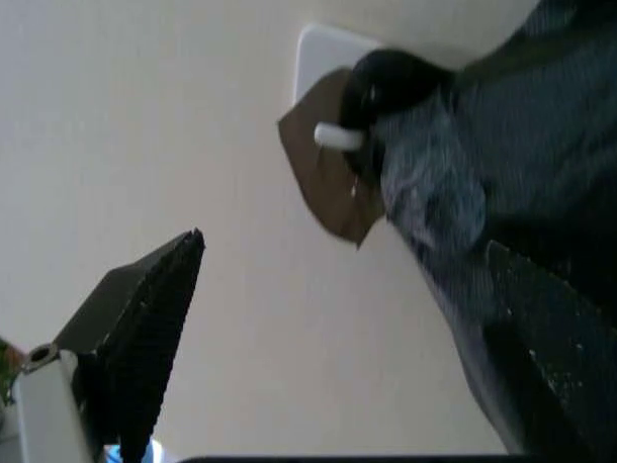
What is the depth value of the spot at [389, 166]? Reply in plain English.

About 5.6 inches from the camera.

How far into the scene is the spot at [393, 175], counting from the camera? Reply in plain English.

Roughly 5.5 inches from the viewpoint.

What's the z-distance of the spot at [373, 139] from the camera? Reply in plain English.

It's 5.8 inches away.

Is the spot at [404, 166] less than 3.7 inches away from where the picture was taken? Answer yes or no.

no

Are the camera and the spot at [449, 218] separated by more than 4 inches? Answer yes or no.

yes

